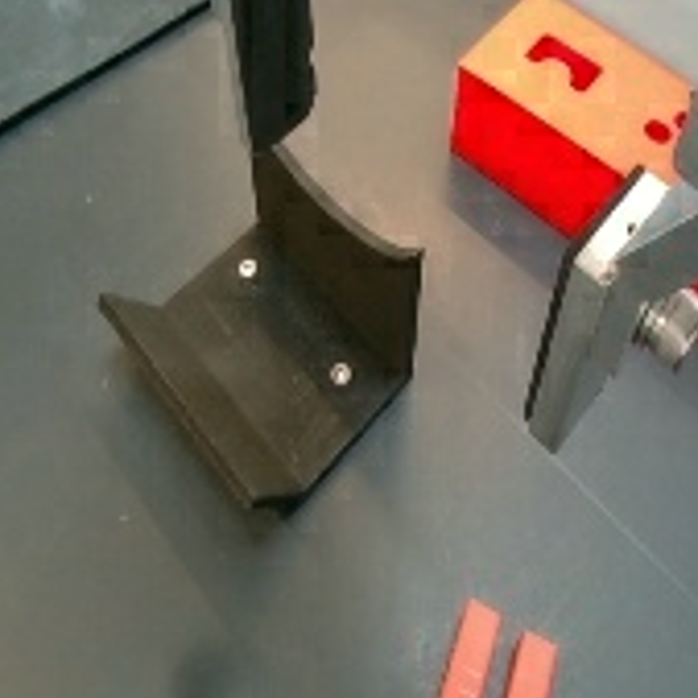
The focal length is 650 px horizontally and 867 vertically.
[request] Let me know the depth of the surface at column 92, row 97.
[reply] 45.1 centimeters
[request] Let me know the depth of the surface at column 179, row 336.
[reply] 34.5 centimeters
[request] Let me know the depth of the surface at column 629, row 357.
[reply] 34.8 centimeters
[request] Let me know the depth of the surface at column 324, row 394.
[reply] 33.0 centimeters
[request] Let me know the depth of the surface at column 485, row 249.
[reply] 38.4 centimeters
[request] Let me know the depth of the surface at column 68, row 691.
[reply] 27.3 centimeters
